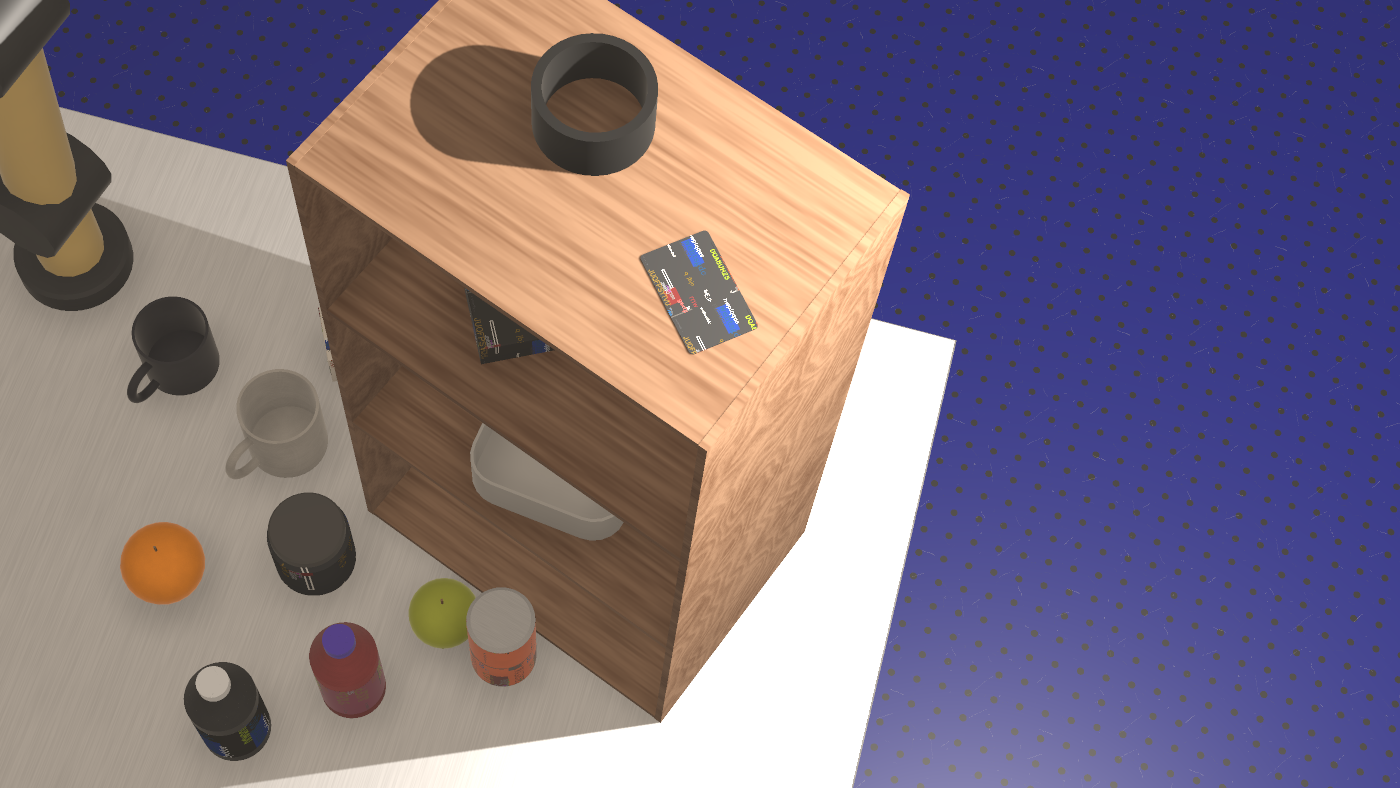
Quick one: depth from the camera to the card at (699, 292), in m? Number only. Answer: 1.48
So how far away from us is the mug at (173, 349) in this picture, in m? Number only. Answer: 2.21
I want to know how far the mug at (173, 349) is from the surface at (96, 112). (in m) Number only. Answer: 1.06
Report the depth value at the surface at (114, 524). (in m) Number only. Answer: 2.13
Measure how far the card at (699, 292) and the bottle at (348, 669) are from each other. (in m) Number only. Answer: 0.66
